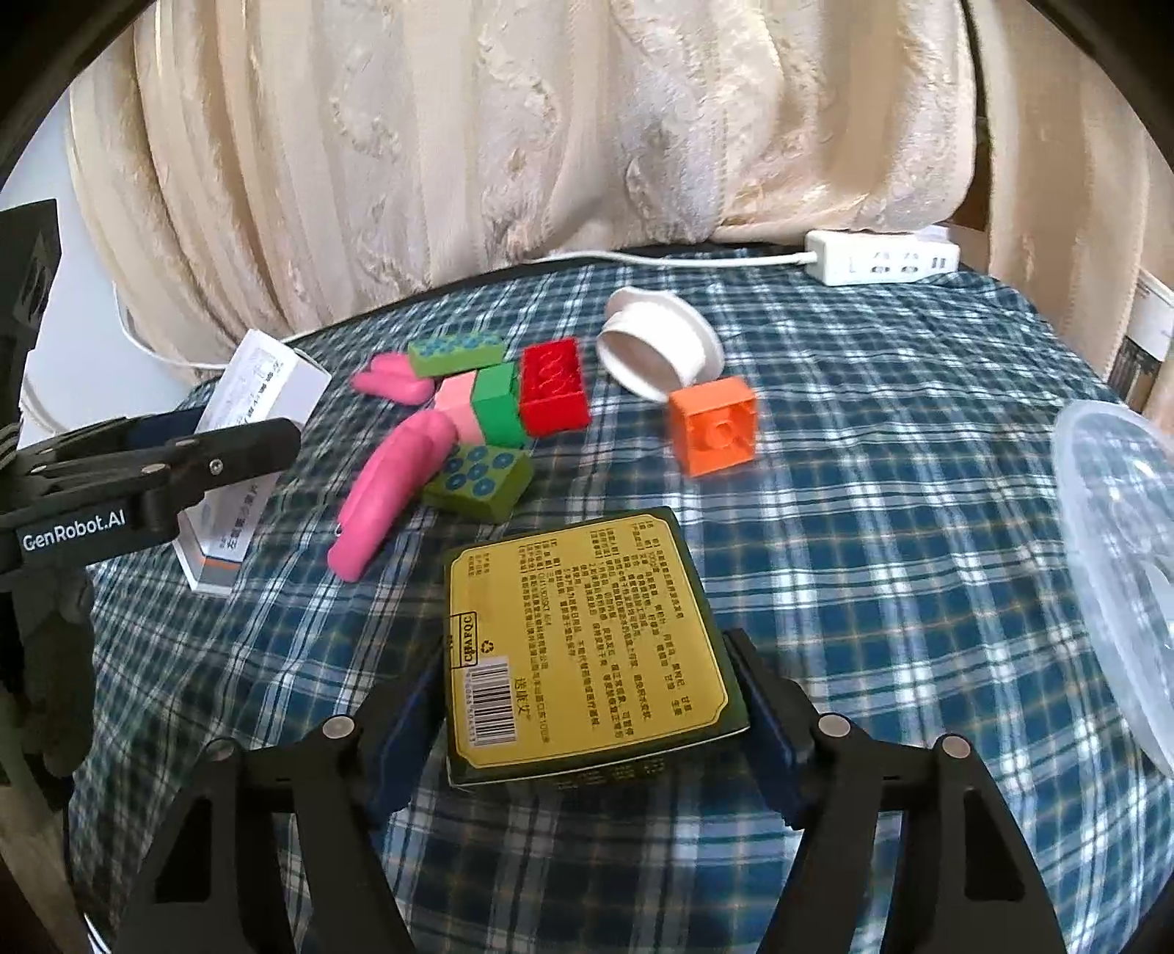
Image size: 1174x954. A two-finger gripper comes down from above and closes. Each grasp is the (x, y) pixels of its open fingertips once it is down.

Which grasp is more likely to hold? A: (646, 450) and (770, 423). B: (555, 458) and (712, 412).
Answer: A

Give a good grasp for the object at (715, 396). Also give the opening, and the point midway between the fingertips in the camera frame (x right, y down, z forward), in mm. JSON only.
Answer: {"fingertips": [[629, 460], [787, 421]], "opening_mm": 74, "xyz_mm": [52, -32, 185]}

